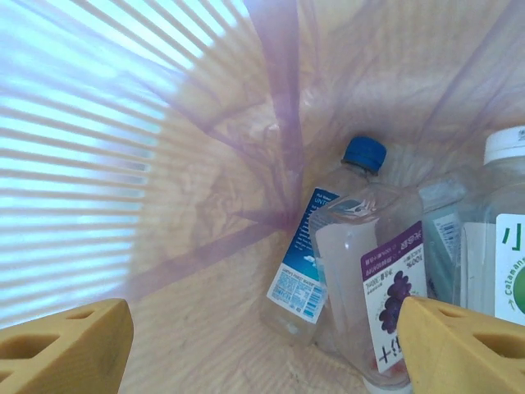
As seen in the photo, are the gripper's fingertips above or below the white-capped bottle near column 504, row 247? below
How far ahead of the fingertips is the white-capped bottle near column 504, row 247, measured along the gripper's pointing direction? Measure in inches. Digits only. 2.6
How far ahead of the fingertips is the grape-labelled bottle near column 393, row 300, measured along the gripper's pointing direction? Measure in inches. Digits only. 3.2
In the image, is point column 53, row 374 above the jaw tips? no
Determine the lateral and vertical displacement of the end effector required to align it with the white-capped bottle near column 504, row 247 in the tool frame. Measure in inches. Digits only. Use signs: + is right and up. 4.9, -1.0
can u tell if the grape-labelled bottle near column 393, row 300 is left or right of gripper right
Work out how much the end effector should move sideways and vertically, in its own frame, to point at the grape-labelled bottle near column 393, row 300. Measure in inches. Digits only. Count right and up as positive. 3.1, -2.9
